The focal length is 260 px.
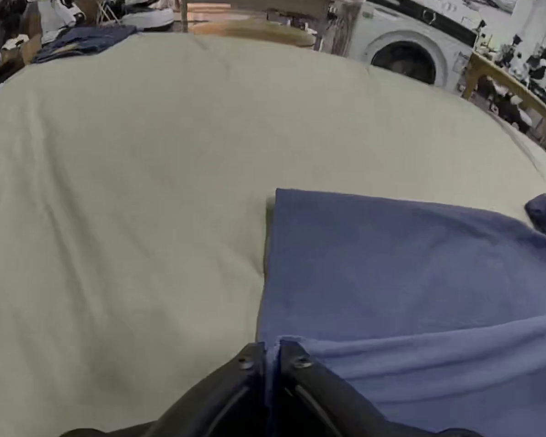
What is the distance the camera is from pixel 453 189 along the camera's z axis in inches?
12.41

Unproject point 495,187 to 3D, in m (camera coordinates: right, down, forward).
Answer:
(0.394, -0.060, 0.353)

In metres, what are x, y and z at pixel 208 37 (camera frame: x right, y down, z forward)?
(-0.181, -0.525, 0.622)

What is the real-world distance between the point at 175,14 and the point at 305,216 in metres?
4.020

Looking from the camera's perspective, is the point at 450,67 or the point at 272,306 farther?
the point at 450,67

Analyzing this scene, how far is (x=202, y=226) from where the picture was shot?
21.0 centimetres

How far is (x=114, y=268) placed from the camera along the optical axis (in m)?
0.172

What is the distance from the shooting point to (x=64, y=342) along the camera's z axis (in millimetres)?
130

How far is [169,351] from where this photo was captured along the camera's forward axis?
14.5 centimetres

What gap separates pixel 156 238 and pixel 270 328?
0.371 ft

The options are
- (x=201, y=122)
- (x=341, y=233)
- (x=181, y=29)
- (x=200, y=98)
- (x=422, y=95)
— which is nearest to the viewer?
(x=341, y=233)

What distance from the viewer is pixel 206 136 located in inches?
11.33

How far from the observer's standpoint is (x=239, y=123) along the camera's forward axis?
0.316 metres

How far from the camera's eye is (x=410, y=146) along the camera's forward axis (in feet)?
1.185

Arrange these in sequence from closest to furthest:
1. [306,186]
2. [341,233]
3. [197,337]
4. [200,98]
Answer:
[197,337] < [341,233] < [306,186] < [200,98]

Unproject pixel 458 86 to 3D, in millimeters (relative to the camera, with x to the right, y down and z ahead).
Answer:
(965, -695, 1022)

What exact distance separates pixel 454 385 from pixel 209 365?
17.8 centimetres

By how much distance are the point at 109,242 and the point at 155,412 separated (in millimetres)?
133

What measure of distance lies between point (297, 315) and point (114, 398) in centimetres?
13.6

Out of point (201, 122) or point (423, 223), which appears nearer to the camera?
point (423, 223)

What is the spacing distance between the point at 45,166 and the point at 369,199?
358mm

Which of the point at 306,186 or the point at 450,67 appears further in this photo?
the point at 450,67

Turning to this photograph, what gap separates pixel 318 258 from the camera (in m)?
0.196
